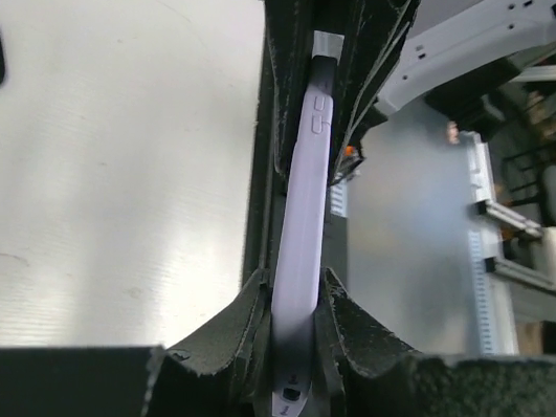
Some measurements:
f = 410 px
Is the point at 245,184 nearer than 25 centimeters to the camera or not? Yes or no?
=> no
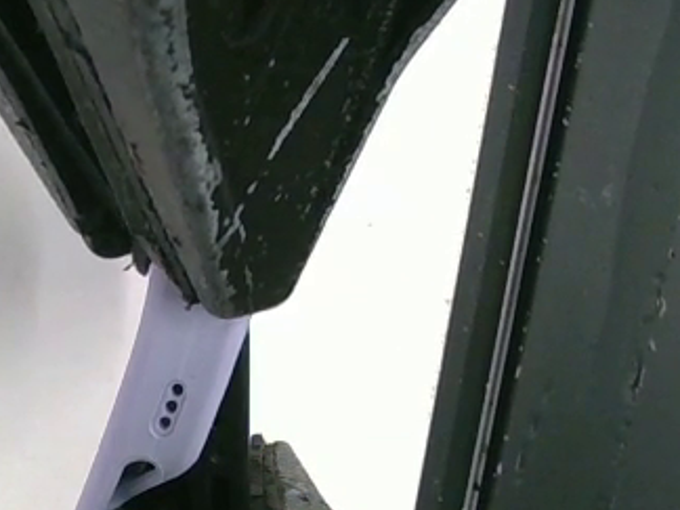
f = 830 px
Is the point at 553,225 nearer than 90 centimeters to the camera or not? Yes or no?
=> yes
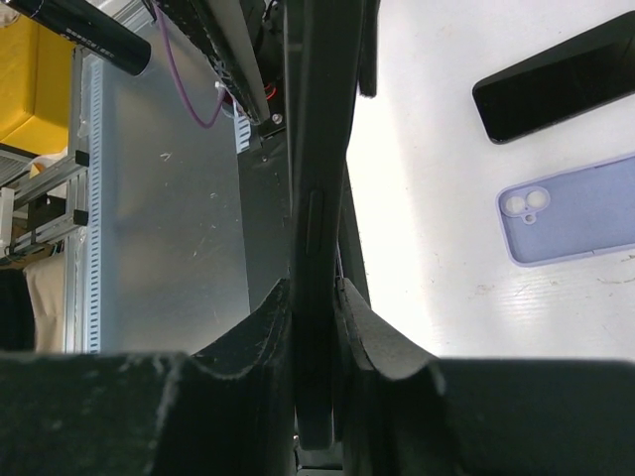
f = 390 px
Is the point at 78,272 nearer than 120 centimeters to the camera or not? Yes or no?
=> yes
